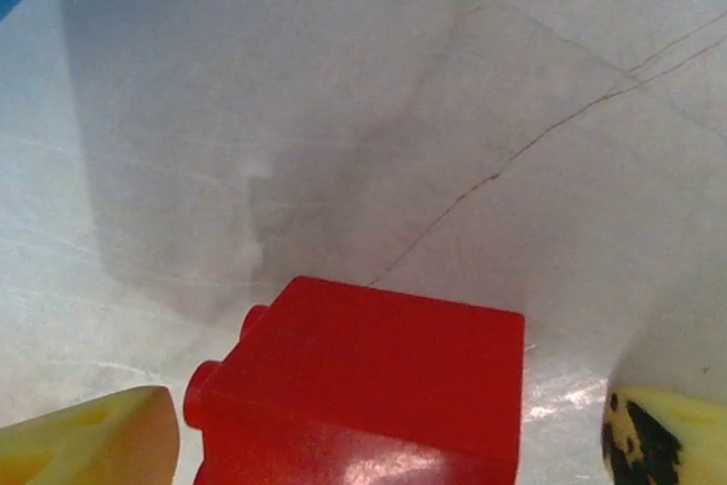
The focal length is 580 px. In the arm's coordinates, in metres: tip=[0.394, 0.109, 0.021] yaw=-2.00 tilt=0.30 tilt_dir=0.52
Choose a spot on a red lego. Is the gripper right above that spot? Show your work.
Red lego: pixel (359, 417)
Going straight down, the gripper lands at: (389, 416)
Error right in the picture ≈ 0.001 m
Error up in the picture ≈ 0.016 m
Picture right, in the arm's axes = (cos(yaw), sin(yaw)) = (cos(-2.00), sin(-2.00)) = (-0.416, -0.909)
Picture up, in the arm's axes = (-sin(yaw), cos(yaw)) = (0.909, -0.416)
Move = error right × picture right + error up × picture up = 0.001 × (-0.416, -0.909) + 0.016 × (0.909, -0.416) = (0.014, -0.008) m
New position = tip + move = (0.394, 0.109) + (0.014, -0.008) = (0.408, 0.101) m
Length of the move = √(0.014² + (-0.008)²) = 0.016 m
Lined up (within 0.02 m)? 0.016 < 0.02, so yes
